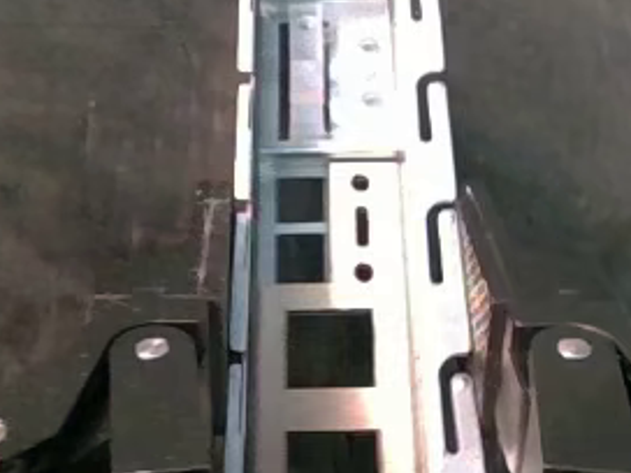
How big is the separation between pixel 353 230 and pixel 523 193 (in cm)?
7.9

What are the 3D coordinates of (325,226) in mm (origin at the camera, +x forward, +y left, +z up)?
(166, -2, 2)

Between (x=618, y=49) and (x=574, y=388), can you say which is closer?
(x=574, y=388)

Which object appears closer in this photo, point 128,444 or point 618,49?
point 128,444

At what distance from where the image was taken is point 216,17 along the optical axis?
199 mm

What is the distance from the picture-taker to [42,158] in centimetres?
16.9

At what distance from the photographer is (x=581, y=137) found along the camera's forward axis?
250 millimetres

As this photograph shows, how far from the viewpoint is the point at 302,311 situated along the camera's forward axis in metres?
0.157

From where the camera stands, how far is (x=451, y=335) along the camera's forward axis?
148 mm

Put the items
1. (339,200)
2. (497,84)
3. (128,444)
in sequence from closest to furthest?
(128,444) → (339,200) → (497,84)

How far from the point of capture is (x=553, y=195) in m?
0.238

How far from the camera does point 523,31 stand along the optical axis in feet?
0.825

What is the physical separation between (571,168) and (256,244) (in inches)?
4.30

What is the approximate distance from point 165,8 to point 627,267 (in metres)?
0.125

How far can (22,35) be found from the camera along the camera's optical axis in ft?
0.574

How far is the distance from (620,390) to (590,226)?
134 millimetres

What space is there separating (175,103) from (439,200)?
56 mm

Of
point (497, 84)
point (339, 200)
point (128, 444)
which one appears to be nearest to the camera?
point (128, 444)

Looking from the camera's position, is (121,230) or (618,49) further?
(618,49)

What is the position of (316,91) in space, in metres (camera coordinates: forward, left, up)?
(0.179, 0.000, 0.026)

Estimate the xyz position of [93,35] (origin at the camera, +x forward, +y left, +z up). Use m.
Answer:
(0.182, 0.040, 0.037)

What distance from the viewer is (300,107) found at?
0.177 meters
